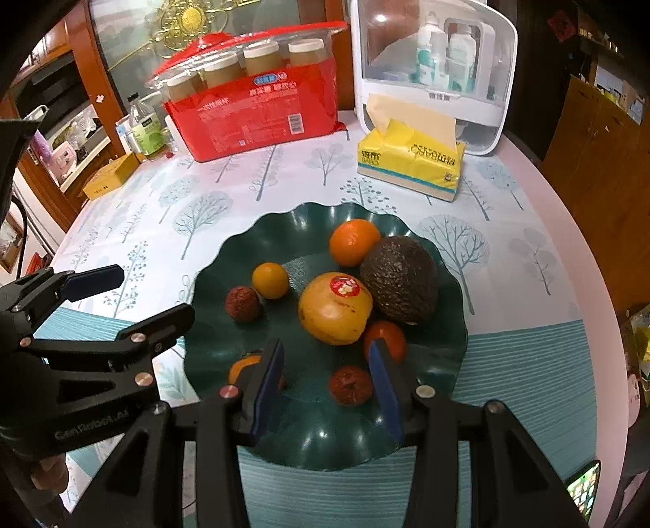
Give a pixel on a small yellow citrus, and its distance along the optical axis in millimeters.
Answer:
(270, 280), 201 millimeters

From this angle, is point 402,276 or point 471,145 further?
point 471,145

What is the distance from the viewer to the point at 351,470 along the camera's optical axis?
0.475 ft

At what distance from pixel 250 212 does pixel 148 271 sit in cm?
15.9

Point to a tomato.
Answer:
(386,337)

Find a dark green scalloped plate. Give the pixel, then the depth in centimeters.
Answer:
(317, 442), 14.6 centimeters

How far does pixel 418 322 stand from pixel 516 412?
133 millimetres

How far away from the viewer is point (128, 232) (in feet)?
1.05

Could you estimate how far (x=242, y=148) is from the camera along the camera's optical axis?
0.38 meters

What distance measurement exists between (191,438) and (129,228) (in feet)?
1.38

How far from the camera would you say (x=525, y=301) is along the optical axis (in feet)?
0.65

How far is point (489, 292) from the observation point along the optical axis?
209 millimetres

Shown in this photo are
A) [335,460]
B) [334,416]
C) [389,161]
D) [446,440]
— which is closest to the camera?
[446,440]

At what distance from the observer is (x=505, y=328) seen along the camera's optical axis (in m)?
0.19

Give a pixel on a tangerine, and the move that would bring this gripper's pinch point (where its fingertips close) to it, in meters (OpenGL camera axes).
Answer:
(354, 241), offset (0.022, 0.068, -0.074)

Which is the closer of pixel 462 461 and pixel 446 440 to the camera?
pixel 446 440

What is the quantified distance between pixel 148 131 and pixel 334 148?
45.9 centimetres

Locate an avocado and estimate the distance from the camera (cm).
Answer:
(400, 278), 16.7 cm

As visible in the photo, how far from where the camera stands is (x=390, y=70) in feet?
0.87

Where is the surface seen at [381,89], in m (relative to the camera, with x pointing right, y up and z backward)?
(0.078, 0.269, -0.268)

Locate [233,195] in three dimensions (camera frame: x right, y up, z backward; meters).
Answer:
(-0.132, 0.120, -0.323)

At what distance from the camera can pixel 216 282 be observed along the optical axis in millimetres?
223

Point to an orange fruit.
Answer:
(243, 365)
